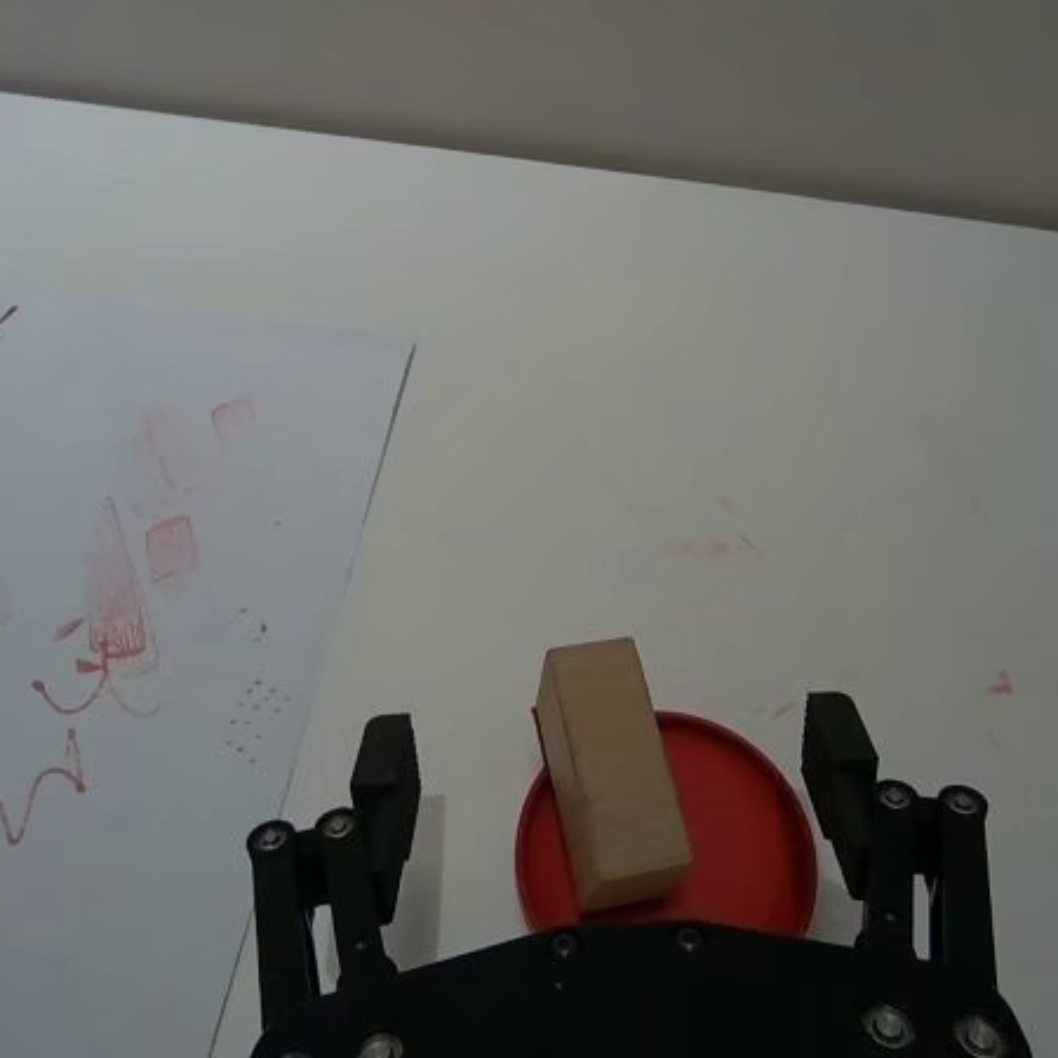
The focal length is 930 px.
Q: how long the stamp is?
A: 55 mm
Q: From where this photo was taken, how far away is the stamp?
A: 193 mm
